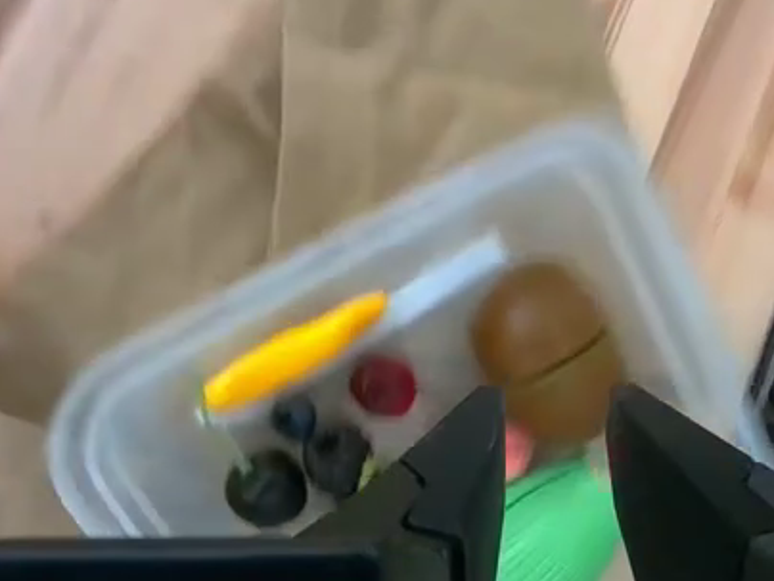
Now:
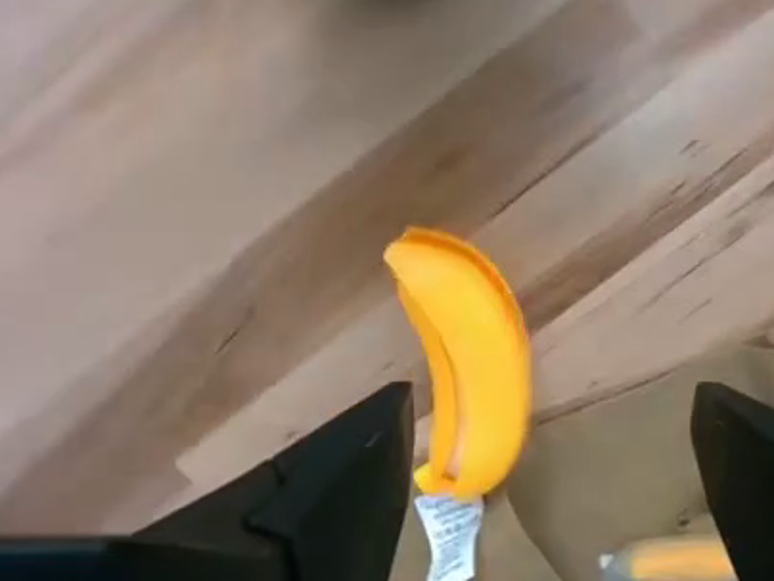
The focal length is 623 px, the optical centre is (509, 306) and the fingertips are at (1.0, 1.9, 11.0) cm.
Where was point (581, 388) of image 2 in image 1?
[31, 234]
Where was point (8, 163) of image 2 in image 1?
out of view
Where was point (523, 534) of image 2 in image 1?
out of view
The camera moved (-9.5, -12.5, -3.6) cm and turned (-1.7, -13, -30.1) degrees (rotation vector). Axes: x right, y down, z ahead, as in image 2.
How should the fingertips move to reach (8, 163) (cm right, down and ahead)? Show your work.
Same point in image 1: out of view, so can't triangulate
Depth by eye ≈ 20.2 cm
Right of the camera ≈ -16.5 cm
Down from the camera ≈ -4.7 cm
Offset = (right, down, depth) - fingertips = (-16.5, -4.7, 20.2) - (1.0, 1.9, 11.0) = (-17.5, -6.6, 9.2) cm
Would closing now pinch that exact spot? no
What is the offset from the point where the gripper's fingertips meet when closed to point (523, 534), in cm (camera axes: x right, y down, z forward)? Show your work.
Same point in image 1: out of view, so can't triangulate
Depth by eye ≈ 22.6 cm
Right of the camera = (x - centre x) × depth / focal length = (523 - 509) × 22.6 / 623 = 0.5 cm
Down from the camera = (y - centre y) × depth / focal length = (534 - 306) × 22.6 / 623 = 8.3 cm
Offset = (right, down, depth) - fingertips = (0.5, 8.3, 22.6) - (1.0, 1.9, 11.0) = (-0.5, 6.4, 11.6) cm
Would closing now pinch that exact spot? no
